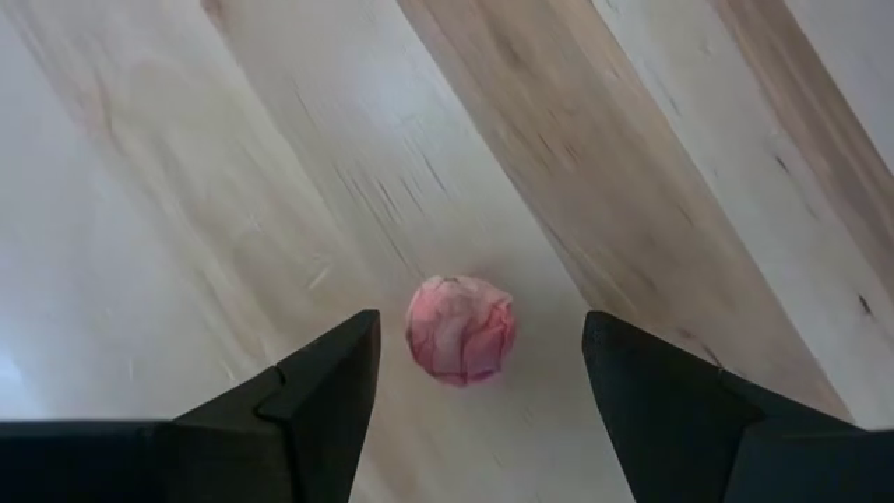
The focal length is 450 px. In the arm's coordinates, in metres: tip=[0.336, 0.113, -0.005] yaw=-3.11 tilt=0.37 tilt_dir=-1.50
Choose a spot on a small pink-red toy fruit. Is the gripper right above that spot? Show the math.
Small pink-red toy fruit: pixel (461, 329)
Where the gripper would land: (492, 334)
Offset right in the picture ≈ -0.008 m
Offset up in the picture ≈ 0.003 m
Picture right, in the arm's axes = (cos(yaw), sin(yaw)) = (cos(-3.11), sin(-3.11)) = (-1.000, -0.032)
Picture up, in the arm's axes = (-sin(yaw), cos(yaw)) = (0.032, -1.000)
Move = offset right * picture right + offset up * picture up = -0.008 * (-1.000, -0.032) + 0.003 * (0.032, -1.000) = (0.008, -0.003) m
Goal = tip + move = (0.336, 0.113) + (0.008, -0.003) = (0.344, 0.110) m
Length of the move = sqrt(0.008^2 + (-0.003)^2) = 0.009 m
Lined up (within 0.02 m)? 0.009 < 0.02, so yes
